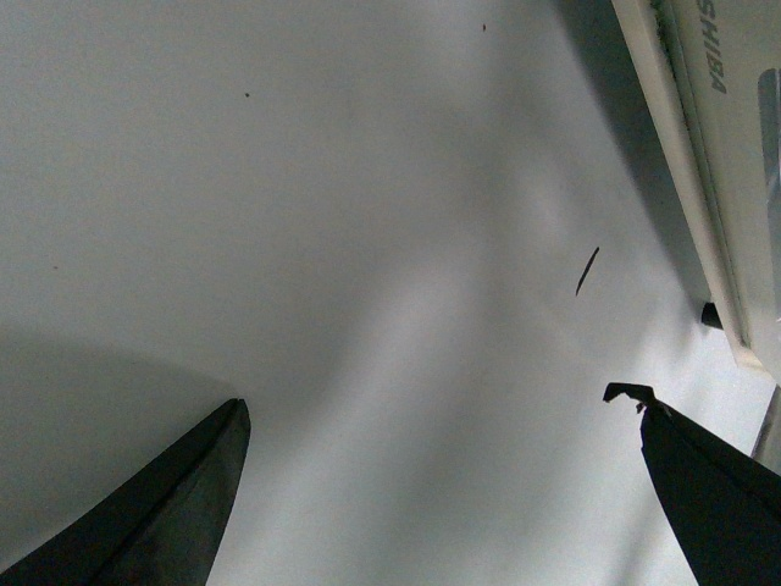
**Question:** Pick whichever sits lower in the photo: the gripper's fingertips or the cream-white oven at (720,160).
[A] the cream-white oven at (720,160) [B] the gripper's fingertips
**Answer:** B

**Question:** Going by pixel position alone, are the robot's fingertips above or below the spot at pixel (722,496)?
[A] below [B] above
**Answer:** B

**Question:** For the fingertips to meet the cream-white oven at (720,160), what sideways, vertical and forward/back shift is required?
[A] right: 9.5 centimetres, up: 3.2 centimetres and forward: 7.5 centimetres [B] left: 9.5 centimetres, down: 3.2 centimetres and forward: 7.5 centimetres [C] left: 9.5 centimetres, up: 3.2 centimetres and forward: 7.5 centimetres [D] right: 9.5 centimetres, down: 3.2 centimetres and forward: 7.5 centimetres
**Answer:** A

